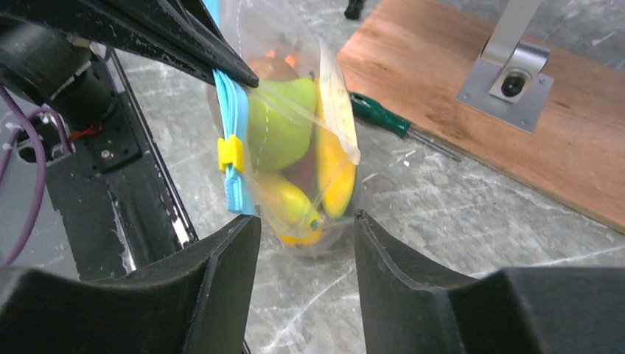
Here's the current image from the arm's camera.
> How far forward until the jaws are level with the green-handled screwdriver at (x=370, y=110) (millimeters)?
238 mm
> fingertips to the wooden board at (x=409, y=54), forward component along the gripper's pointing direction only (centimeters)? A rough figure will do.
34 cm
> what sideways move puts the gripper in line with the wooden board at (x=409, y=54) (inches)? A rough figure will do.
5 in right
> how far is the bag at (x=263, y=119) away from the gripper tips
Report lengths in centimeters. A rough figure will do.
6 cm
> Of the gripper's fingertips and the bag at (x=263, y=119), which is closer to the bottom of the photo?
The gripper's fingertips
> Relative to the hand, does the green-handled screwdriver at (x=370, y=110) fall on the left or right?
Right
